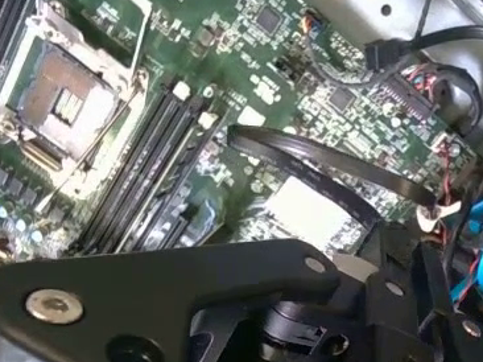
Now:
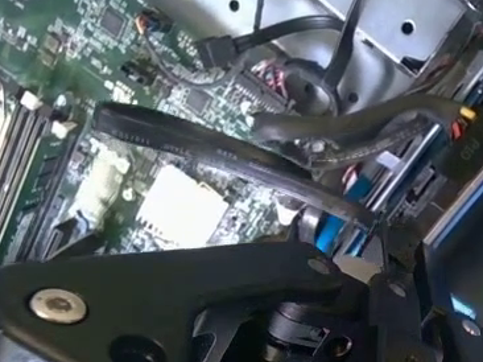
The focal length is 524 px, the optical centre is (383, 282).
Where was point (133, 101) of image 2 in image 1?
[277, 96]
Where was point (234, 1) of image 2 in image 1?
[386, 6]
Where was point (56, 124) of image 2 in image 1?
[204, 115]
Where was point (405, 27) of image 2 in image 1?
out of view
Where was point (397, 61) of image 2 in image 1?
out of view
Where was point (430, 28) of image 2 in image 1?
out of view
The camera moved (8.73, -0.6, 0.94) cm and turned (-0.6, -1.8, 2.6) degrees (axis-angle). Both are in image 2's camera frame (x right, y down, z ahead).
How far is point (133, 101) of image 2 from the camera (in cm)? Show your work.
Same point in image 1: (277, 96)
Lens distortion: small
With the camera's turn undone = (277, 96) rotated by (0.6, 1.8, -2.6) degrees = (285, 96)
Shift in x = 285 - 133 = 152 px
Pixels from centre = 285 - 383 = -98 px
Depth = (focal length × move right - pixels from centre × move ahead) / shift = (524 × 8.73 - (-98) × 0.94) / 152 = (4574.52 - (-92.12)) / 152 = 4666.64 / 152 = 30.7 cm
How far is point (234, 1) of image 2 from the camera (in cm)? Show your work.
Same point in image 1: (386, 6)
Lens distortion: small
With the camera's turn undone = (386, 6) rotated by (0.6, 1.8, -2.6) degrees = (390, -1)
Shift in x = 390 - 234 = 156 px
Pixels from centre = 390 - 383 = 7 px
Depth = (focal length × move right - pixels from centre × move ahead) / shift = (524 × 8.73 - 7 × 0.94) / 156 = (4574.52 - 6.58) / 156 = 4567.94 / 156 = 29.3 cm
